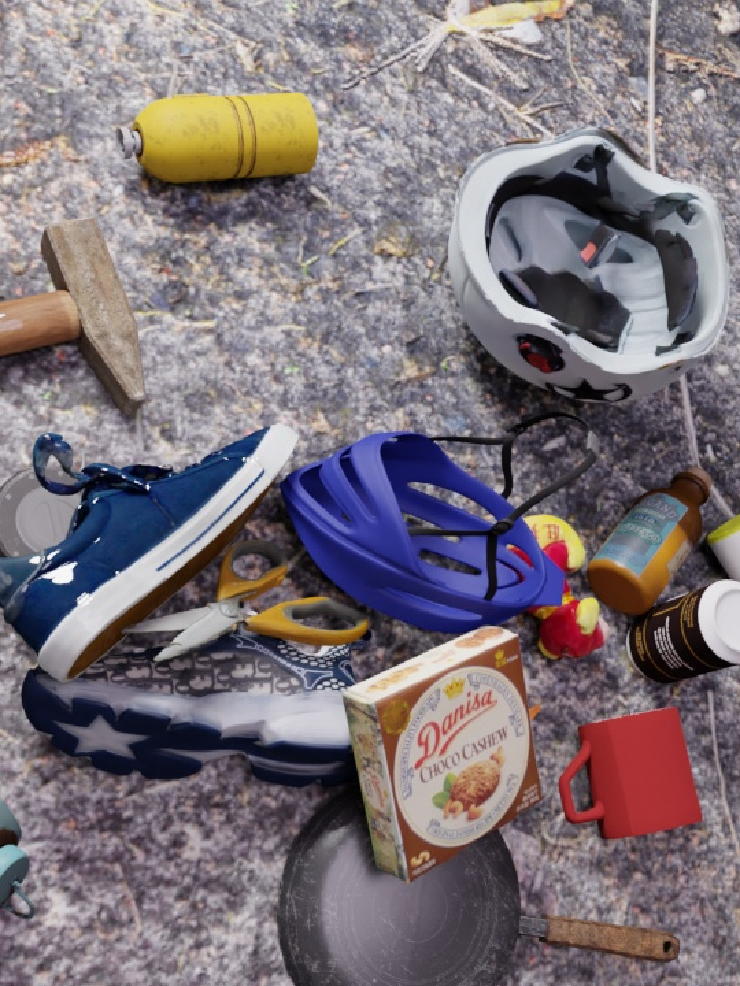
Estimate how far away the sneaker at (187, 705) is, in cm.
94.2
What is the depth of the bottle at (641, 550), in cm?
115.8
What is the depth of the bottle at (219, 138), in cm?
107.7
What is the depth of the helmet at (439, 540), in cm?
98.7
